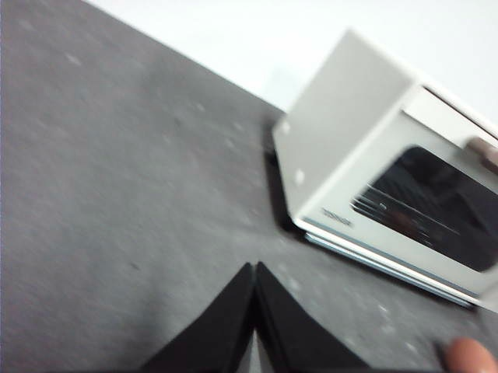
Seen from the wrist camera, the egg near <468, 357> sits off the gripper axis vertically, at 216 mm down.
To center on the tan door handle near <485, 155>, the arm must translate right.
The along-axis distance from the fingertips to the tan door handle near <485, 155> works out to 183 mm.
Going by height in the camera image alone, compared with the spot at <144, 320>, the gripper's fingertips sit higher.
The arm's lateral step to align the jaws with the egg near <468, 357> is 214 mm right.
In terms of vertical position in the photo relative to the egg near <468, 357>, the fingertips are further up.
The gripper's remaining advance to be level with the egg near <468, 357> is 169 mm.
